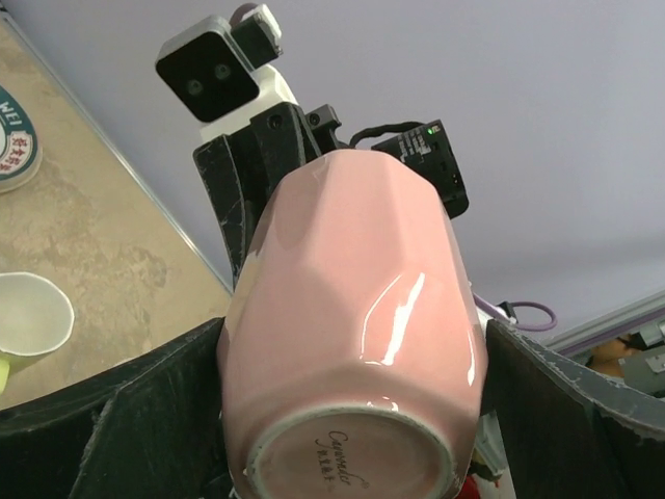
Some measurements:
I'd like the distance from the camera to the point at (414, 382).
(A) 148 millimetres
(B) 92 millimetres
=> B
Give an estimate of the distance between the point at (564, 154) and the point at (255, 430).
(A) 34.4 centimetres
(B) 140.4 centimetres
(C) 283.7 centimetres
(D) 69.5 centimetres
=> D
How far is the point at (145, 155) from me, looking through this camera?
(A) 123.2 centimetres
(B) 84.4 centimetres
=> B
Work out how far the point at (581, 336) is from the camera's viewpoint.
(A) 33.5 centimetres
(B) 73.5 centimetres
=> B
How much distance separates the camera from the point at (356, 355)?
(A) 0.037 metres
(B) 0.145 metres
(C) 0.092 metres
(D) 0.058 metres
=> C
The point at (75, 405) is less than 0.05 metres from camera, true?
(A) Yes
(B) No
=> B
